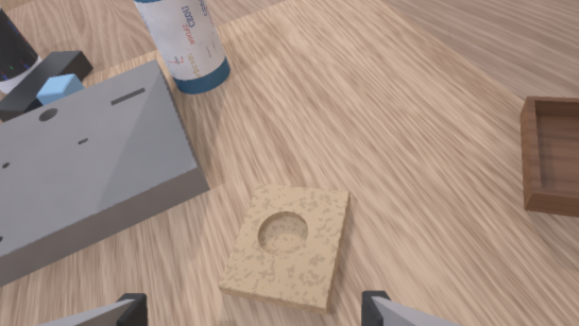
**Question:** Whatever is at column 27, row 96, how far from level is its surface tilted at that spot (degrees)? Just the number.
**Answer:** 1

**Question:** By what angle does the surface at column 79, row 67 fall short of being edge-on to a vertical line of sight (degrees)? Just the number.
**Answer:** 0

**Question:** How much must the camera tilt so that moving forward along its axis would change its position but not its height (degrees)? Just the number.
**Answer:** 47

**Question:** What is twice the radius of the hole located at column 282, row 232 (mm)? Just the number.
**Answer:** 28

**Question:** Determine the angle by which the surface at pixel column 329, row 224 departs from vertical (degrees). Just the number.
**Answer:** 90

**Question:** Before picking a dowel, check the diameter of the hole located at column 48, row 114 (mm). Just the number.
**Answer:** 16

